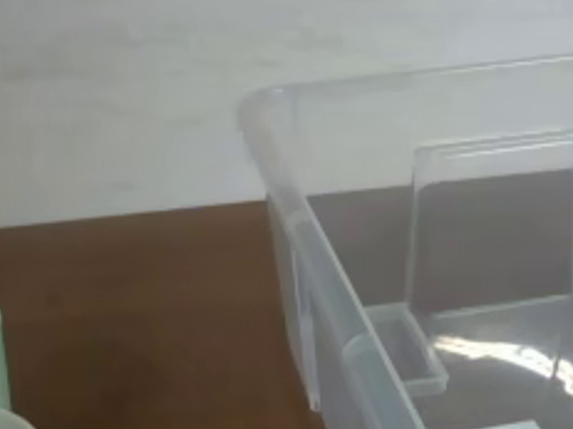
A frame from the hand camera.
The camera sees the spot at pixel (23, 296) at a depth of 52 cm.
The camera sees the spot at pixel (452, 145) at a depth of 44 cm.
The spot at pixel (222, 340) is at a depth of 46 cm.
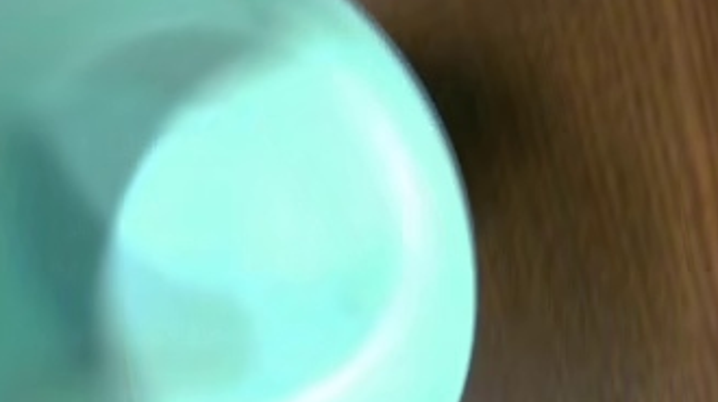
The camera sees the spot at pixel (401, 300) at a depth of 15 cm.
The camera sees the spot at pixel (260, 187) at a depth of 15 cm.
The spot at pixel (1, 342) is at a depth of 15 cm.
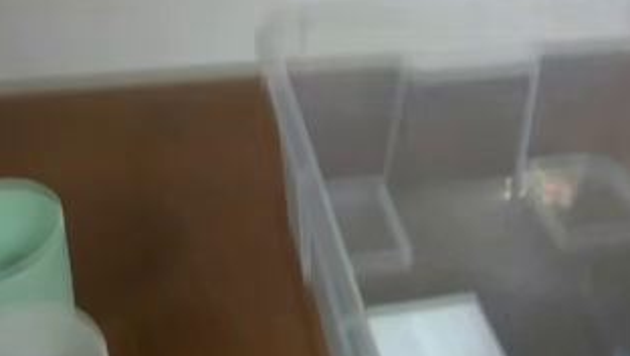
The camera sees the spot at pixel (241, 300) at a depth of 40 cm.
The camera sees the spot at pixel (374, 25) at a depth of 41 cm.
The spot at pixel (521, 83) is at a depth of 45 cm.
